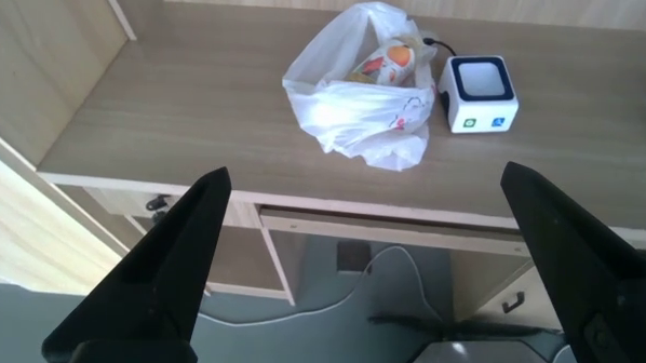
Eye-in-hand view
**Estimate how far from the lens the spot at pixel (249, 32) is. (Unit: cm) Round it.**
Around 72 cm.

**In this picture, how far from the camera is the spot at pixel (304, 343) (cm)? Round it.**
Around 103 cm.

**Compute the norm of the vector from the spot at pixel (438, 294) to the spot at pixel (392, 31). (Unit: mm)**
Around 820 mm.

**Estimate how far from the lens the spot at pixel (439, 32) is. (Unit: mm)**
Around 716 mm.

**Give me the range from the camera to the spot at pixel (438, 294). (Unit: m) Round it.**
Around 1.11 m.

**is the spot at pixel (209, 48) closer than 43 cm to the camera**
No.

